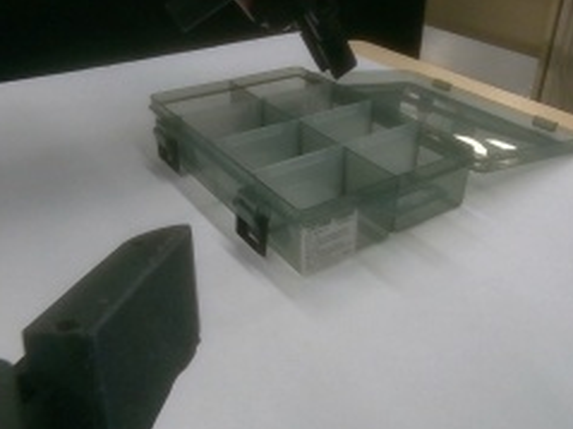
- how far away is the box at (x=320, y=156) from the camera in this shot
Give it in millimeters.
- About 300 millimetres
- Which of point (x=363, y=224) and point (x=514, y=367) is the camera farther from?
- Point (x=363, y=224)
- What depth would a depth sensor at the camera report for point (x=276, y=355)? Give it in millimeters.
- About 231 millimetres
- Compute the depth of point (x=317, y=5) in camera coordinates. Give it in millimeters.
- About 386 millimetres
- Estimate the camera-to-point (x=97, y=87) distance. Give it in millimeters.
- About 513 millimetres
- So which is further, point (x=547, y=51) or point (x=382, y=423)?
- Point (x=547, y=51)
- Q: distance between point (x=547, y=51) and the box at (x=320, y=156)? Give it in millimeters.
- About 1601 millimetres
